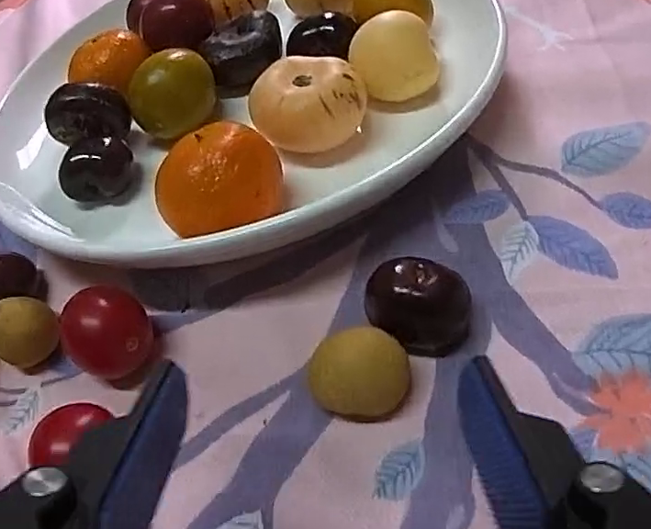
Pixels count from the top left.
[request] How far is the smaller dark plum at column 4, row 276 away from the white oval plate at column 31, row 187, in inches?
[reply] 2.2 in
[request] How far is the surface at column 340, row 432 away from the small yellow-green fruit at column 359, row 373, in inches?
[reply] 0.9 in
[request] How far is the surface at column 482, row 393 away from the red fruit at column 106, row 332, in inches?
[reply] 4.6 in
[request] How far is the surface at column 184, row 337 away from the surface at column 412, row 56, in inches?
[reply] 5.5 in
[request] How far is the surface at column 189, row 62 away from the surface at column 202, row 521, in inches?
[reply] 7.1 in
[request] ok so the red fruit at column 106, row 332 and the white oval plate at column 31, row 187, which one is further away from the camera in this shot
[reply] The white oval plate
